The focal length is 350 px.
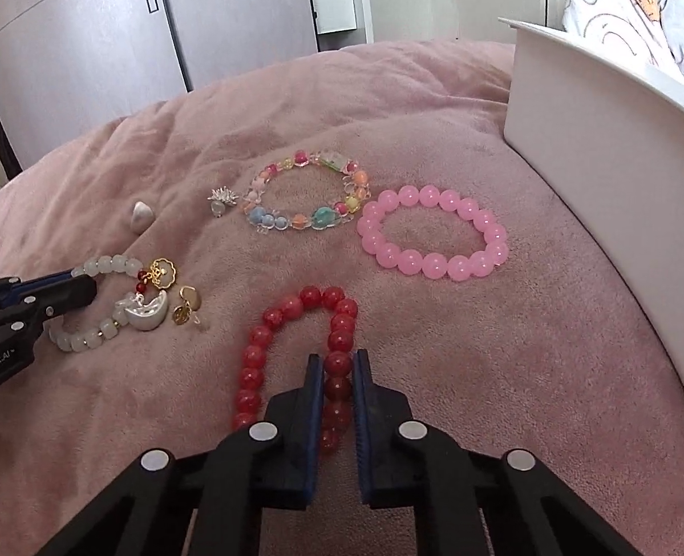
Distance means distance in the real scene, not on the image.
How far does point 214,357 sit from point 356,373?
6.4 centimetres

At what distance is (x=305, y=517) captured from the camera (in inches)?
3.73

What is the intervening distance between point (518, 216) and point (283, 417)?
0.163 metres

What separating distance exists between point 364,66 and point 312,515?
372mm

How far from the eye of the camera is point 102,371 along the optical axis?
0.442 ft

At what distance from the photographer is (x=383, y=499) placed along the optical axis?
63 millimetres

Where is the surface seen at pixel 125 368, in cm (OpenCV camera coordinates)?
(-10.0, 4.2, 13.6)

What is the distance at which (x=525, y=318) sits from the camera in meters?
0.135

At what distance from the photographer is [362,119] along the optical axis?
0.885 feet

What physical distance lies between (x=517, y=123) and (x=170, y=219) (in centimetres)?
25.6

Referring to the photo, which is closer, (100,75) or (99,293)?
(99,293)

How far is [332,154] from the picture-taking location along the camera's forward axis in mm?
223

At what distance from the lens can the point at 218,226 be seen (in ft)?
0.658

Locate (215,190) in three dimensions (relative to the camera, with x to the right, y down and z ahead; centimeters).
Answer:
(-8.5, -5.8, 22.0)

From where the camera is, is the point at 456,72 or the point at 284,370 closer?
the point at 284,370

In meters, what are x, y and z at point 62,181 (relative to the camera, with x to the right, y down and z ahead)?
(-0.288, -0.098, 0.266)

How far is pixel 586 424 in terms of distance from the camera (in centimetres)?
9.9

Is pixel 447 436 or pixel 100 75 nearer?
pixel 447 436

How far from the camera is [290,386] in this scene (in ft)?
0.427

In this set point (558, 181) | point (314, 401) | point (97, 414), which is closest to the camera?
point (314, 401)

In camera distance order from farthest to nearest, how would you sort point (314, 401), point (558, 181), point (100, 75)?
point (100, 75) → point (558, 181) → point (314, 401)

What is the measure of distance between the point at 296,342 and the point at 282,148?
17.2 cm

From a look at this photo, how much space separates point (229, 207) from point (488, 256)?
15.5cm
